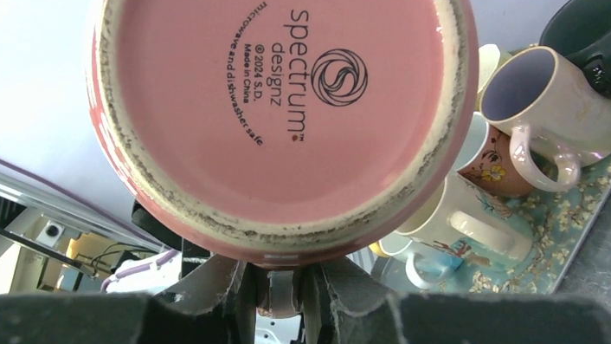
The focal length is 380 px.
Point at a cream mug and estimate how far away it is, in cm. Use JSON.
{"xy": [463, 223], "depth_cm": 35.2}
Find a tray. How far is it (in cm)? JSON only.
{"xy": [560, 214], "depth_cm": 40.0}
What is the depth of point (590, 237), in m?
0.366
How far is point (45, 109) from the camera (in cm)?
67.9
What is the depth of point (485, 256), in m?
0.408
